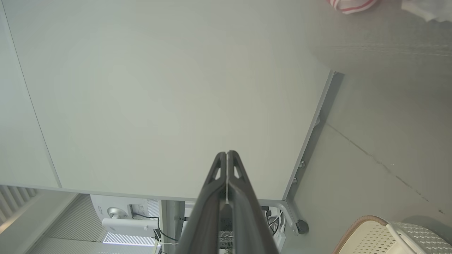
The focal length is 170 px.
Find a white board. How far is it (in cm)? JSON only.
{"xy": [171, 81], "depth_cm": 64.1}
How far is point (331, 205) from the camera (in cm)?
66.1
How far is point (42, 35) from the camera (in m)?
0.526
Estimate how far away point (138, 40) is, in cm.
57.3
